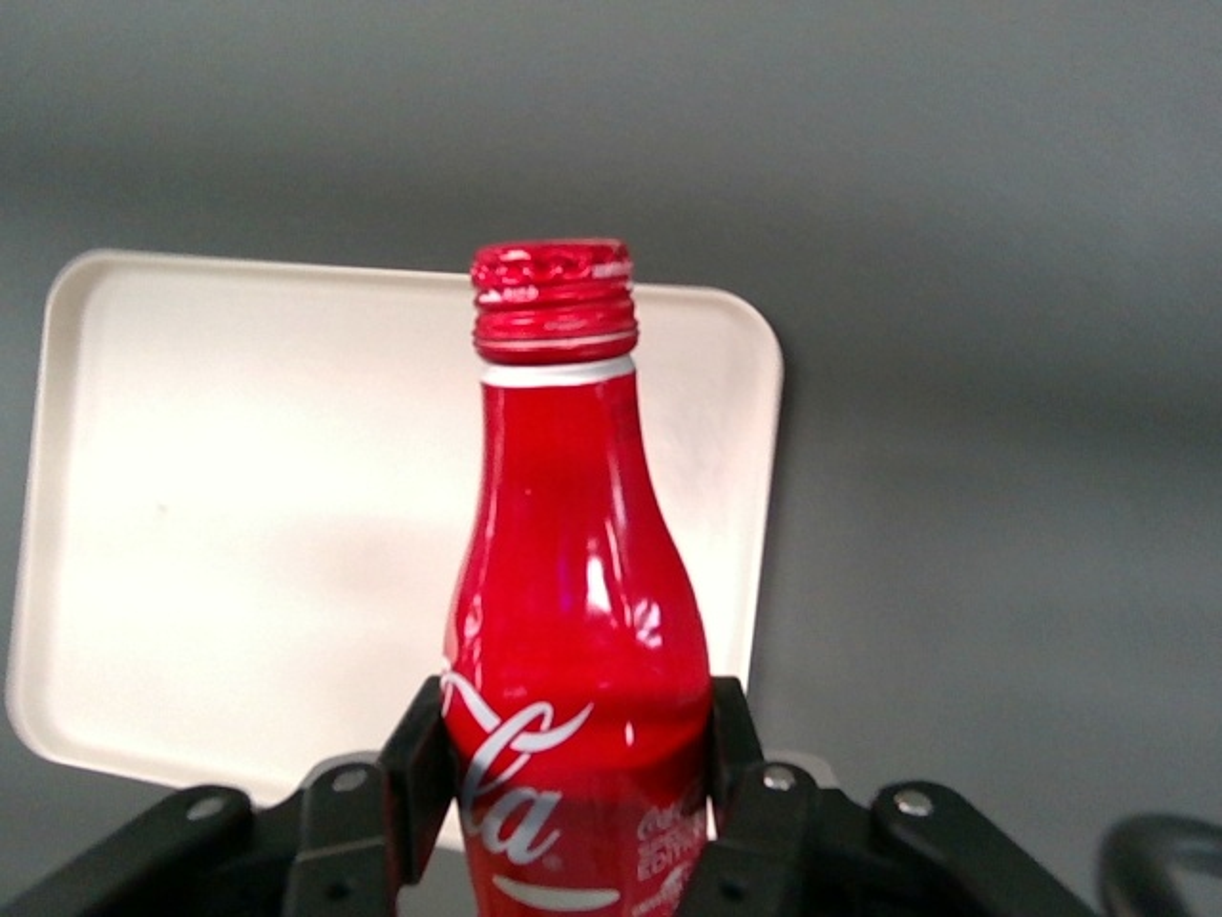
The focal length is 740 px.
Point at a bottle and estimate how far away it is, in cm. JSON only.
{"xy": [575, 679], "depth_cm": 11.6}
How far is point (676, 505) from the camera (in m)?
0.34
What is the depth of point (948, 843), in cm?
9.0
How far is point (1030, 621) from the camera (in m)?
0.32
